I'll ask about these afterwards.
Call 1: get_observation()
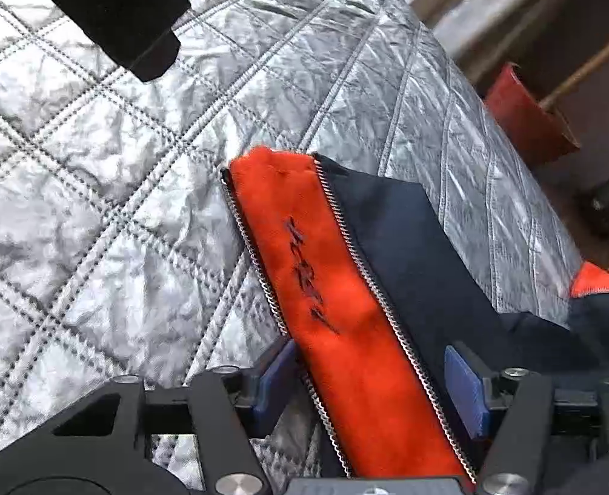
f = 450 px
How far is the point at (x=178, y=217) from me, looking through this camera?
134 millimeters
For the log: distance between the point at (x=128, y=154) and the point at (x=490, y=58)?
1114 millimeters
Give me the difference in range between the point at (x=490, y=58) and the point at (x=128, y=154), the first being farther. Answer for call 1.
877 millimeters
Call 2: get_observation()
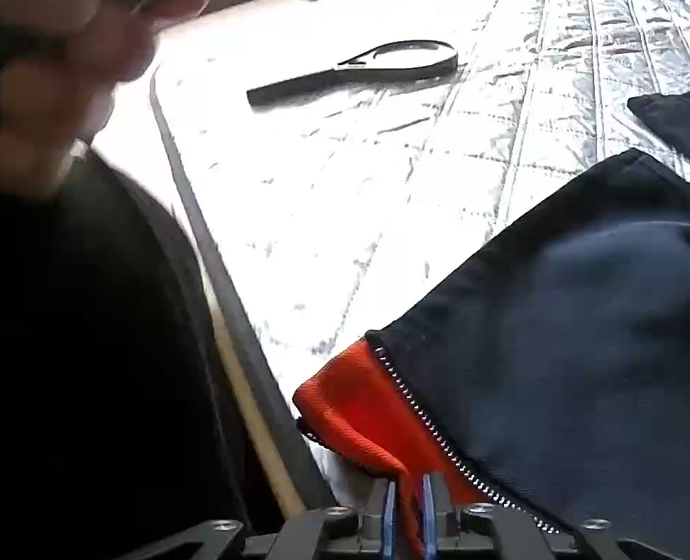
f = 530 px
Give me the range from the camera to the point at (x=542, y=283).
207 millimeters
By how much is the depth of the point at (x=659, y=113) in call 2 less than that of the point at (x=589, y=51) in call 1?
698 millimeters
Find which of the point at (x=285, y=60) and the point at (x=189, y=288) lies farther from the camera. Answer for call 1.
The point at (x=285, y=60)
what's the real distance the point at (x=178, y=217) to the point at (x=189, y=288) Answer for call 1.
23 millimeters
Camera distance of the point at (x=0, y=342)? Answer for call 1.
85 millimeters
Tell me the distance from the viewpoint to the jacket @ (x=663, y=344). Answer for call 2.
173 millimeters
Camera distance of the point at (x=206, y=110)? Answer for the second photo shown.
372 millimeters
